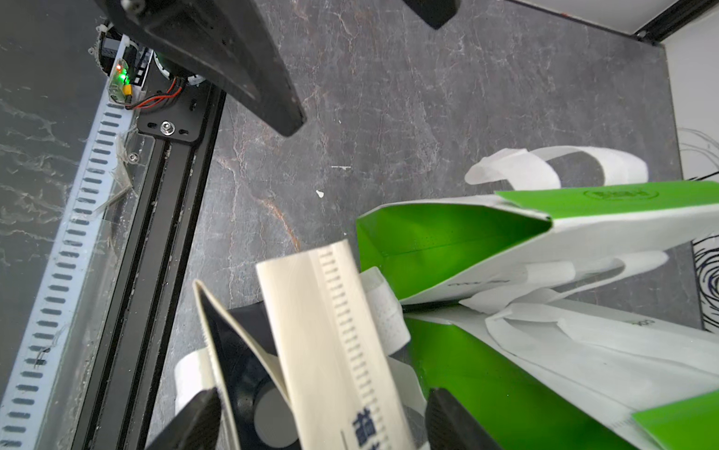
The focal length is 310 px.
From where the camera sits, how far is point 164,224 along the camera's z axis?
32.5cm

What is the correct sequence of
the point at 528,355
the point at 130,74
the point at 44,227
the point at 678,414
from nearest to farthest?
the point at 678,414 < the point at 528,355 < the point at 44,227 < the point at 130,74

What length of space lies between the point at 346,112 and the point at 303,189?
0.384 ft

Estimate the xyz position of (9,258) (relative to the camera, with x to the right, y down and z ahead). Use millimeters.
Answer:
(-353, 31, 274)

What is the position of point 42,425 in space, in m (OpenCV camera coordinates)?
(-0.297, 0.175, 0.258)

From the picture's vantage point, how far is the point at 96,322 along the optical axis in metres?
0.287

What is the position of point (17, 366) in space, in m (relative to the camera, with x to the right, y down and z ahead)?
(-0.327, 0.126, 0.261)

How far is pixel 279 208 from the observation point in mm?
365

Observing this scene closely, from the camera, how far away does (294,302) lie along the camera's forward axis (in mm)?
78

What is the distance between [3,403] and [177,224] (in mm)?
215

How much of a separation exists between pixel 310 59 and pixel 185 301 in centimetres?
32.6

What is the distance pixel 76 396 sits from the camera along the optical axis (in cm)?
27.0

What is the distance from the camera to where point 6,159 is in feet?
0.950

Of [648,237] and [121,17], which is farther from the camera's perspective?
[648,237]

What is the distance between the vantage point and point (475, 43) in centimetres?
50.2

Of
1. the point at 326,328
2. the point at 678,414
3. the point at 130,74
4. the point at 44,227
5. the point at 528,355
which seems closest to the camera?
the point at 326,328

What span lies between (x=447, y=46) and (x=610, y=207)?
42.6cm

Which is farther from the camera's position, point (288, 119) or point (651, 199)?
point (651, 199)

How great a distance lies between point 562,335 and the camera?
0.218 m

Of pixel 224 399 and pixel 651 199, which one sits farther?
pixel 651 199

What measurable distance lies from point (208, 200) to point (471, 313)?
0.957ft

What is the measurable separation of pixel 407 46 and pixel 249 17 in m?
0.440

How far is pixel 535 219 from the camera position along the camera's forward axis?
0.448 ft
